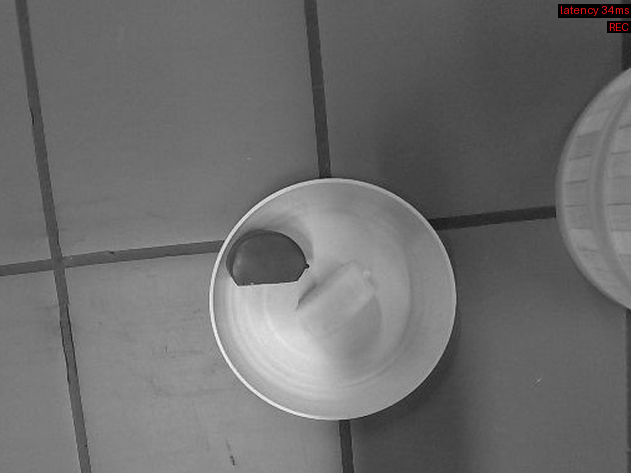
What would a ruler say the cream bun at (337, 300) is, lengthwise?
6.8 cm

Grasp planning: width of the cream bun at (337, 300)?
3.9 cm

